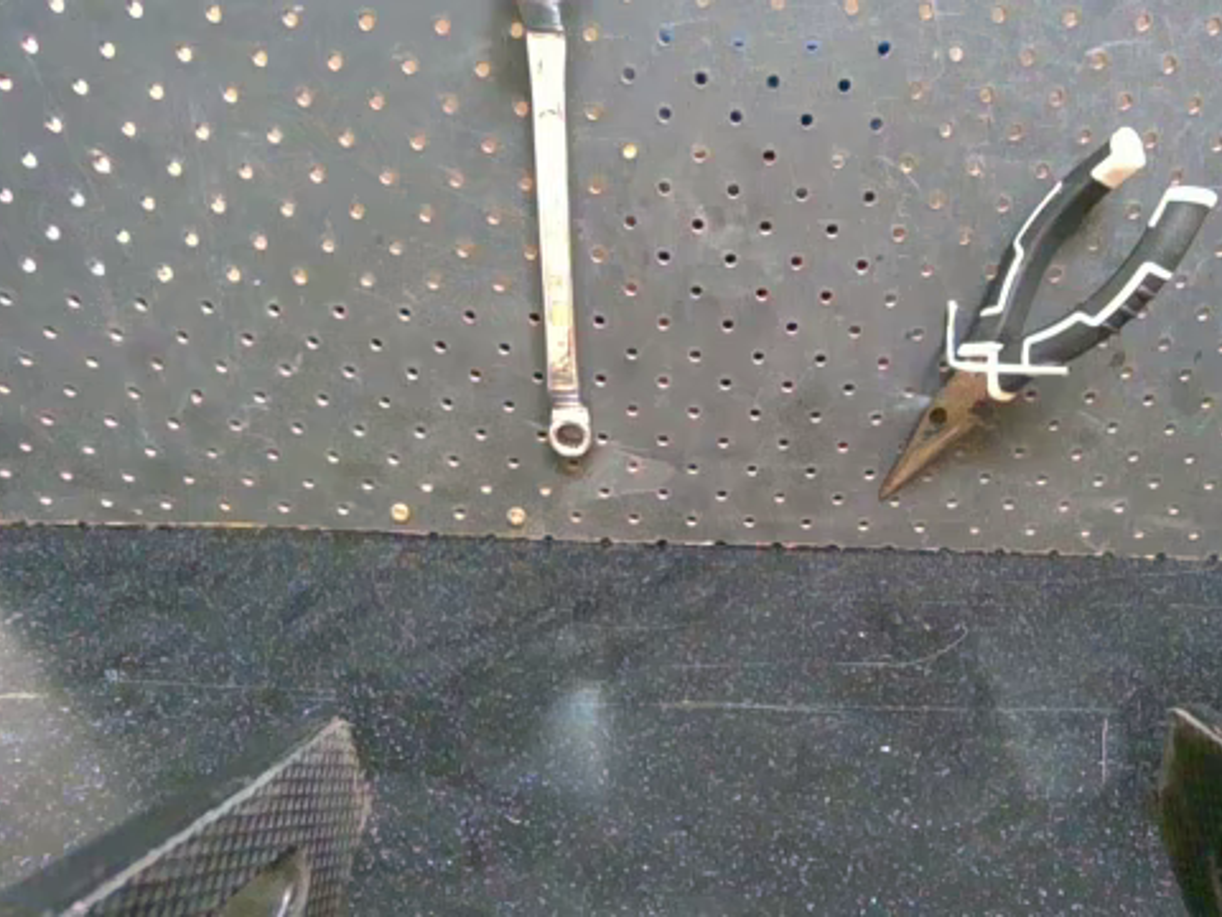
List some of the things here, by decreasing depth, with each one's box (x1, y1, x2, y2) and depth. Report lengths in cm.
1. metal wrench: [519, 0, 593, 458]; 35.1 cm
2. black needle-nose pliers: [878, 127, 1217, 499]; 31.7 cm

